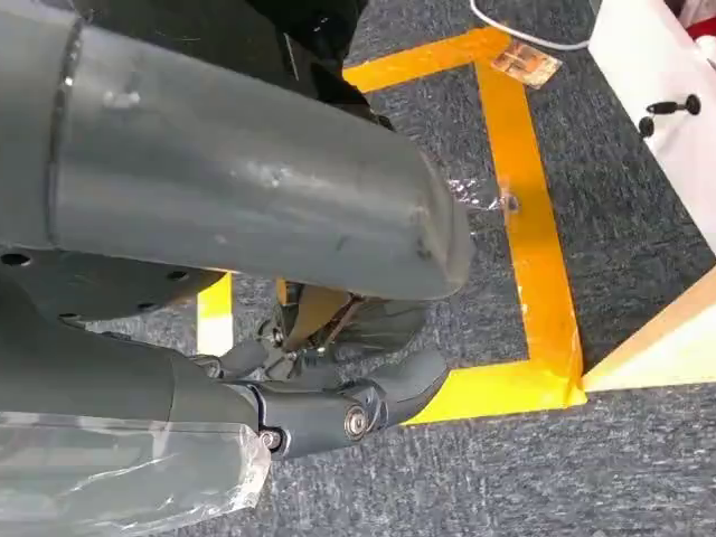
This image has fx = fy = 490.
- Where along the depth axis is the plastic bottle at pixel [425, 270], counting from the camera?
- This photo doesn't show any plastic bottle.
- Give a pixel on a carpeted floor, and its distance along the optical axis in cm.
- [624, 480], 57.7 centimeters
